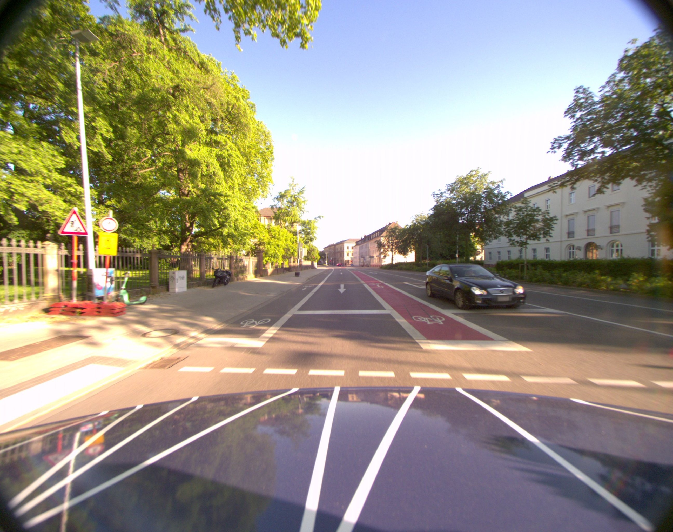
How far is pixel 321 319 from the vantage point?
7182mm

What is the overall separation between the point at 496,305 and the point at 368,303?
14.5ft

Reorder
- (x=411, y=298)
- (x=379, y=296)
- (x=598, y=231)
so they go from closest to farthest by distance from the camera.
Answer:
(x=411, y=298) < (x=379, y=296) < (x=598, y=231)

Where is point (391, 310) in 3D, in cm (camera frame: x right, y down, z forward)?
(186, 144, 820)

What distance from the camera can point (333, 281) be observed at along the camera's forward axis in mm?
21122

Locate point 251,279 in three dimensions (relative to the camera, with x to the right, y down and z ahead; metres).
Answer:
(-7.78, 0.98, 21.38)

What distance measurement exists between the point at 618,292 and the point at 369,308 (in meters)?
12.6

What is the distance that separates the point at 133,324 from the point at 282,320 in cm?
399

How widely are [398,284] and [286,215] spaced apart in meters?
40.2

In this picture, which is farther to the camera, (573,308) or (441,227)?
(441,227)

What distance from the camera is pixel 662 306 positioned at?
336 inches

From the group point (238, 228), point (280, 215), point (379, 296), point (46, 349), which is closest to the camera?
point (46, 349)

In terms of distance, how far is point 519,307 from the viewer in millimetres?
6567

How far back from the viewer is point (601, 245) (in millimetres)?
30990

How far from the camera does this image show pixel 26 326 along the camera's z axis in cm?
588

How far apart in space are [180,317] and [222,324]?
1.65 m

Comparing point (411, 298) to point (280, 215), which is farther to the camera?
point (280, 215)

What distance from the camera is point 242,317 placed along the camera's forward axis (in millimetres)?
8013

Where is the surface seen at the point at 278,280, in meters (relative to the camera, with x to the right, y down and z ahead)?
(-5.57, 1.07, 22.02)

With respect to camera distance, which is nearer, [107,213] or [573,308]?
[573,308]

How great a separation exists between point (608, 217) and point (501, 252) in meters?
21.1

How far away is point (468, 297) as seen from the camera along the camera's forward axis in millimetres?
6911

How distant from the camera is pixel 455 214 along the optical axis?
23.7 m
